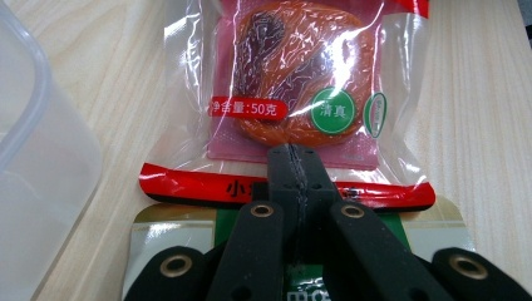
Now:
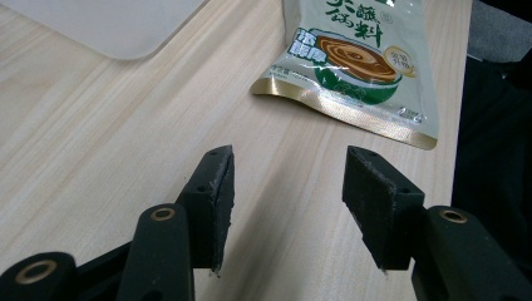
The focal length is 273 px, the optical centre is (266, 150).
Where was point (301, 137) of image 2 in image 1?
out of view
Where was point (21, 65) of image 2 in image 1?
out of view
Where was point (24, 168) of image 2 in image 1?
out of view
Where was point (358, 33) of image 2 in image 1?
out of view
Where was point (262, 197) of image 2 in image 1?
out of view
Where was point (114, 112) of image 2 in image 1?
out of view
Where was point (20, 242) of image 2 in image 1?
out of view
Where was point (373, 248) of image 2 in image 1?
on the gripper
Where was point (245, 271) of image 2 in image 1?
out of view
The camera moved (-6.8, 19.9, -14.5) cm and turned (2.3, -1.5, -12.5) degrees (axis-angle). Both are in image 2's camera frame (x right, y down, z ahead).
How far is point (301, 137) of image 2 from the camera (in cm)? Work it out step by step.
Match in image 1: out of view, so can't triangulate
Depth by eye ≈ 16.5 cm
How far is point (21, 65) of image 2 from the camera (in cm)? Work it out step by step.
Match in image 1: out of view, so can't triangulate
Depth by eye ≈ 15.7 cm
